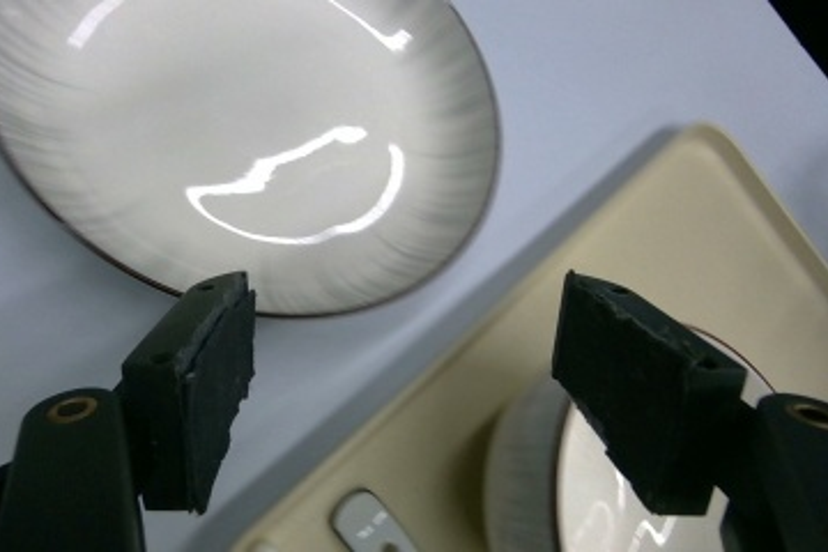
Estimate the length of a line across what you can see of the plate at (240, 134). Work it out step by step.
True size ~ 16.7 cm
Edges: (8, 157), (497, 157)
Apparent size = 497 - 8 = 489 px
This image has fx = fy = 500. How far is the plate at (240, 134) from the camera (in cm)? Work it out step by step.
Distance from the camera = focal length * true size / apparent size = 500 * 16.7 / 489 = 17.1 cm
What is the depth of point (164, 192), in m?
0.17
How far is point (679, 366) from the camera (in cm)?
7.0
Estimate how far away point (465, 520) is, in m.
0.18
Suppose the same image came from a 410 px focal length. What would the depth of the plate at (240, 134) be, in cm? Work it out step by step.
Distance from the camera = focal length * true size / apparent size = 410 * 16.7 / 489 = 14.0 cm
